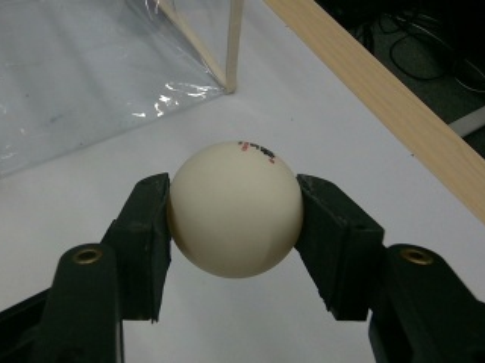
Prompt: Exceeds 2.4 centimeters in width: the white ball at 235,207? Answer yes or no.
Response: Yes.

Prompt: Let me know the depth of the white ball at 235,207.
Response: About 80 millimeters.

